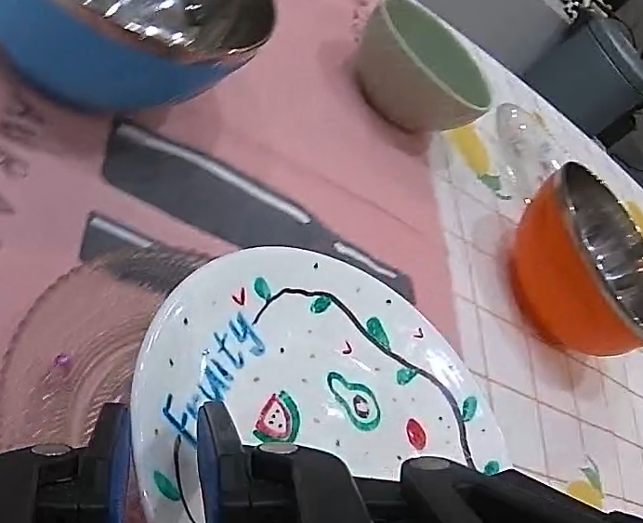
Find a pink runner. Give the pixel, then the depth in cm. (22, 154), 23.9 cm
What distance separates pixel (525, 75) from the camera? Report lengths in cm. Number only. 179.4
Find out if pixel (527, 459) is farther than 70 cm from the camera
True or false? False.
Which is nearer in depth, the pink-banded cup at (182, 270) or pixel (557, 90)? Not visible.
Can you see the small green bowl? True or false? True.
So how far away from us is the painted plate at (320, 378) in this picture? Report lengths in cm. Number only. 20.1
